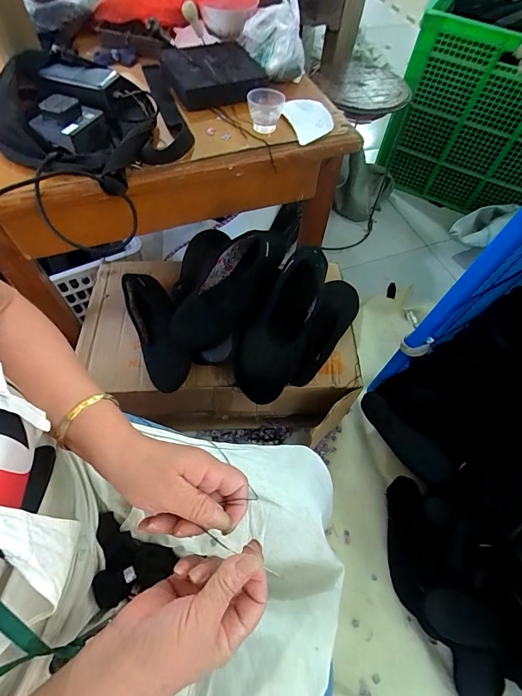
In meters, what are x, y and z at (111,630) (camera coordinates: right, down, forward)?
(-0.108, 0.204, 0.247)

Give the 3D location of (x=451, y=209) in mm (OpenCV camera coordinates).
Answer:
(754, -547, 1354)

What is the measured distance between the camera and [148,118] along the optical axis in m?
0.500

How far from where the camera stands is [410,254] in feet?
3.932

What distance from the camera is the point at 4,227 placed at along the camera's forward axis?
0.486 meters

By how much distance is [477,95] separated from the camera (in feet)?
3.536

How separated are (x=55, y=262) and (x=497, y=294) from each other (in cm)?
102.5

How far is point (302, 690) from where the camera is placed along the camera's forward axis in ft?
1.040

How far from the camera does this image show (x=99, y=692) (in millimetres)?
217

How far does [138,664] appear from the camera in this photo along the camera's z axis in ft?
0.724

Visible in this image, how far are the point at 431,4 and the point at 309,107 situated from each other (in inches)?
34.70

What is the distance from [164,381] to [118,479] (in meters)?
0.341

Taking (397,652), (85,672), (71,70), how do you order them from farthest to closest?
(397,652)
(71,70)
(85,672)

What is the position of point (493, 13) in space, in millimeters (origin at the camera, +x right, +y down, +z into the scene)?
(794, -1141, 1167)

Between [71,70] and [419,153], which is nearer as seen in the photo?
[71,70]

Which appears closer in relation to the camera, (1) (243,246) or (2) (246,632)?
(2) (246,632)

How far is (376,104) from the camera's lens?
2.986ft

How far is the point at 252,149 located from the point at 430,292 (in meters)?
0.822

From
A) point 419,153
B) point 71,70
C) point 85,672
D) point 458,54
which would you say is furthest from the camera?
point 419,153

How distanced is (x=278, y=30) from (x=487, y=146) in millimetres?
1019

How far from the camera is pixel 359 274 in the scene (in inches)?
45.43

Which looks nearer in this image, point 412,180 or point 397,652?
point 397,652

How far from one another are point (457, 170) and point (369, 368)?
84.8cm
